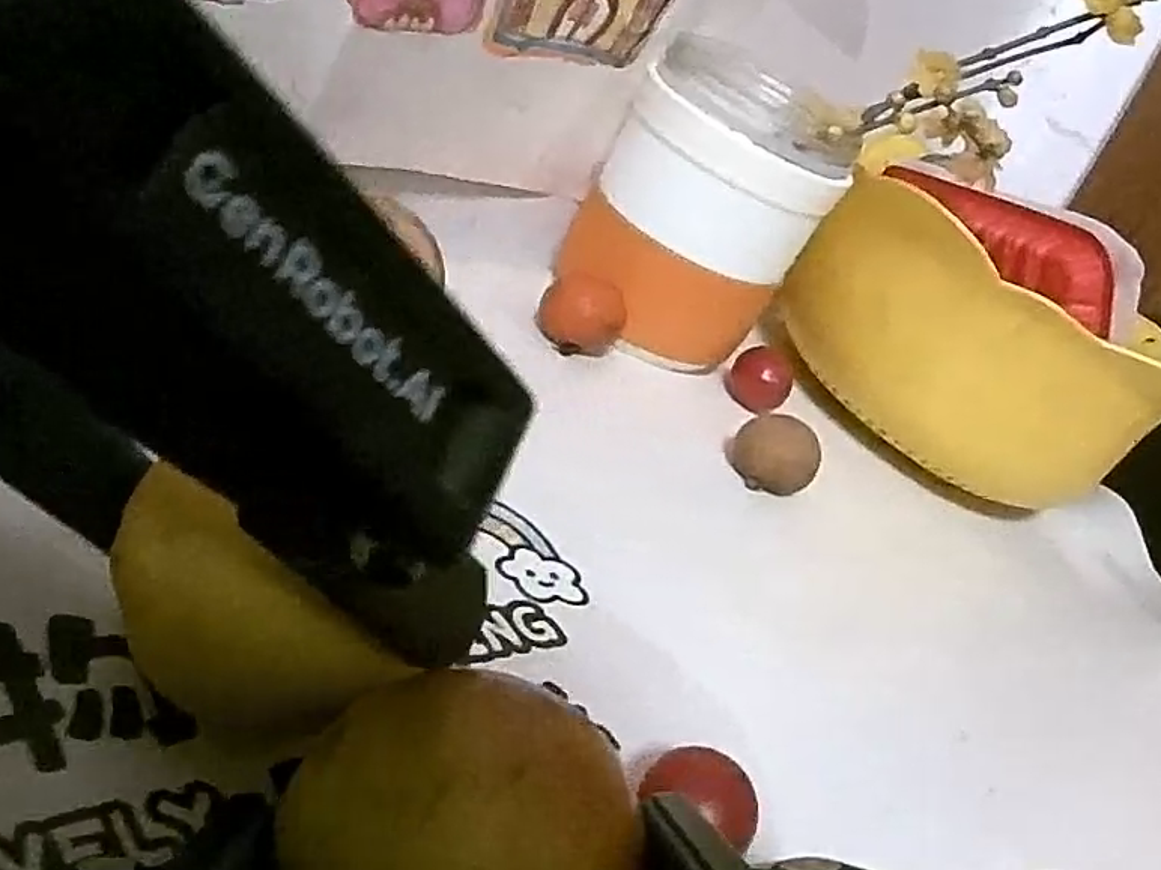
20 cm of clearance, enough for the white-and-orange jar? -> Yes.
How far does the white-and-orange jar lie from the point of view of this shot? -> 37 cm.
